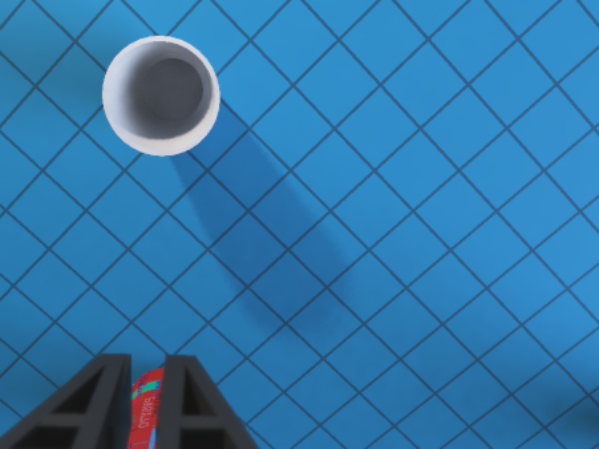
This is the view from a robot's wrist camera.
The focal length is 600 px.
(1) What distance is the cup at <161, 96> from the camera at, in cm?
Solution: 45.2
(2) the depth at the point at <547, 9>, in cm?
Solution: 47.3
(3) Depth to the point at <44, 338>, please. (Unit: cm)
Solution: 50.0
(4) Tell me how far into the scene the point at <328, 340> sits, measured from the camera. (Unit: cm)
Solution: 52.9
(5) How far are the cup at <161, 96> and the point at <295, 391> from each other, in cm?
Solution: 28.1
(6) What's the camera depth reading for the point at <295, 391>, in cm?
Solution: 54.0
(7) Report the depth value at the point at <182, 322>. (Unit: cm)
Solution: 51.0
